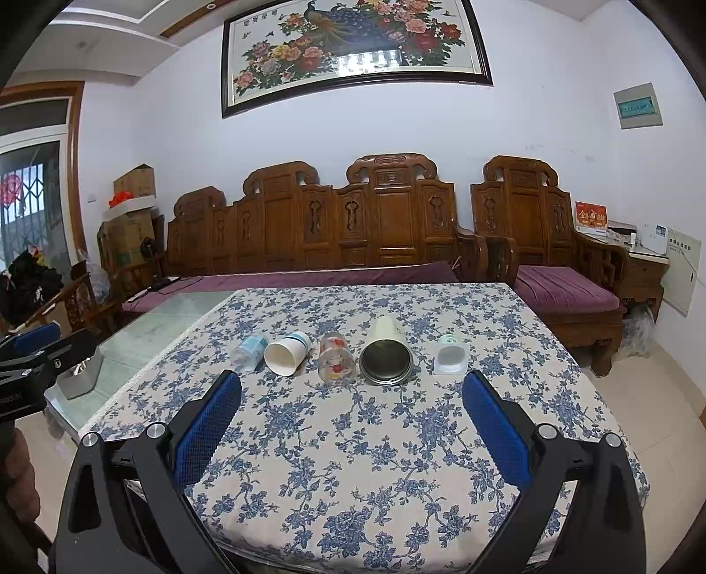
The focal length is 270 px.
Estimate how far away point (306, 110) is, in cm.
139.2
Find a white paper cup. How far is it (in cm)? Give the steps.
Position in the image: (285, 353)
Edge pixels: (274, 342), (302, 361)
Span in the image = √((302 - 274)² + (361 - 342)²) = 34 px
Real span ≈ 6.3 cm
Distance = focal length × real span / span in the image = 270 × 6.3 / 34 = 50.0 cm
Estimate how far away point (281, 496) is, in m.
0.261
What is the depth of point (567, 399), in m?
0.327
